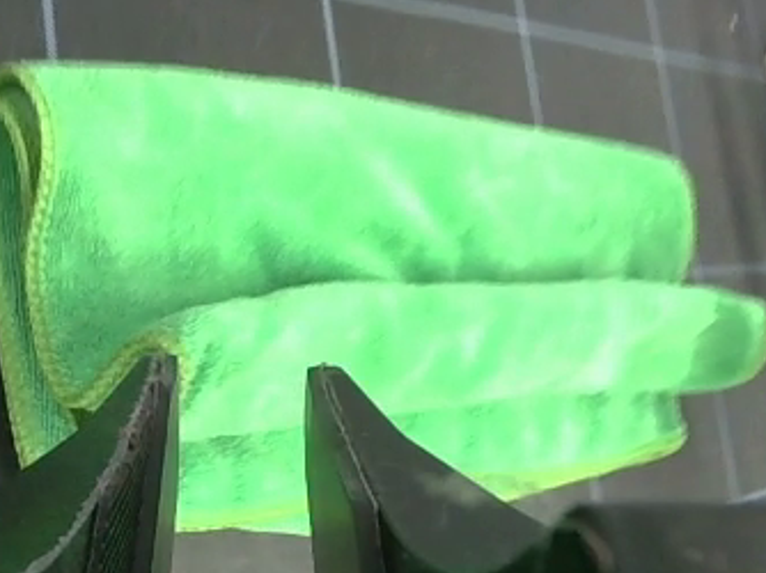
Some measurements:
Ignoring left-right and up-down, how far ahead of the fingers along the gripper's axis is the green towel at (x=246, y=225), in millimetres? 97
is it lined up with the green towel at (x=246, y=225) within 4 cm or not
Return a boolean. False
